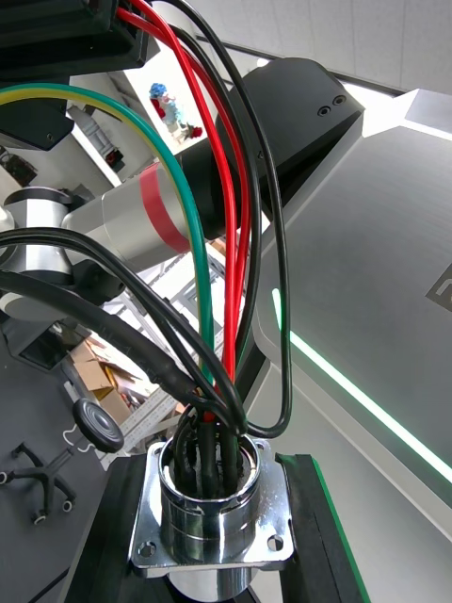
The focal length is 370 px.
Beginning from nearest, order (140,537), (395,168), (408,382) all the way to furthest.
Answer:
(140,537), (408,382), (395,168)

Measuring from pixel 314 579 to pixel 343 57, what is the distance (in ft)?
11.441

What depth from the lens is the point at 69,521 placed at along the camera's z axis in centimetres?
196.2

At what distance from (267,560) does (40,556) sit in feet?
6.860

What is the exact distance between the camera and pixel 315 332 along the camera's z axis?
172 millimetres

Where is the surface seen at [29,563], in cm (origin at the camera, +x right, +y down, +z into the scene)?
(-83.4, 114.2, 157.9)

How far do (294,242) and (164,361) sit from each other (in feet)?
0.381

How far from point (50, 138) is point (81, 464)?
2692 millimetres

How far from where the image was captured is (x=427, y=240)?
0.151 m

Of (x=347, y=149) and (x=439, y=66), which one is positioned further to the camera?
(x=439, y=66)

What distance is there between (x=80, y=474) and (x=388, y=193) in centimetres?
265.6

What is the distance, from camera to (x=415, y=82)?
2.611m

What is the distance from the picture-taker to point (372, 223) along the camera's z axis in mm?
167

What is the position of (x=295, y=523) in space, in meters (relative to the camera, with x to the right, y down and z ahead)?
(0.018, 0.055, 0.090)

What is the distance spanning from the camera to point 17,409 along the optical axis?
2177mm

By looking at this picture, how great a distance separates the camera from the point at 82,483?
2291 millimetres

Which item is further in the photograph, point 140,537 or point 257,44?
point 257,44

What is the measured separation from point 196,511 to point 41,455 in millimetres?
2369

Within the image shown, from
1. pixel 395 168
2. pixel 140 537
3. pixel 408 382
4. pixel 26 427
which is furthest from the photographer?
pixel 26 427

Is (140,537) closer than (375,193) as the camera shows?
Yes

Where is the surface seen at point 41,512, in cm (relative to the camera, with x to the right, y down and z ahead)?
(-90.6, 106.4, 183.1)

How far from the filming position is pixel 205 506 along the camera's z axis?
0.086 metres

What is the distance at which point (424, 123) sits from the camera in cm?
16.9
